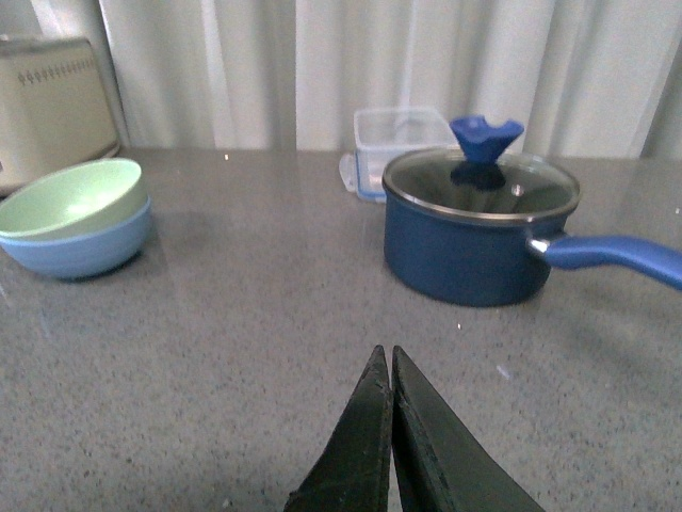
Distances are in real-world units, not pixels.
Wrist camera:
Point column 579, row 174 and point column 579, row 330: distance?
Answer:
39.8cm
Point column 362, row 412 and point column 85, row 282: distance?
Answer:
40.1cm
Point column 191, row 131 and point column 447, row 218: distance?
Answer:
60.1cm
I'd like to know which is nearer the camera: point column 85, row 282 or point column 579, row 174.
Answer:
Point column 85, row 282
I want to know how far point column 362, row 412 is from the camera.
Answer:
7.6cm
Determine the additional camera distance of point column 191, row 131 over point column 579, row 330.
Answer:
43.0cm
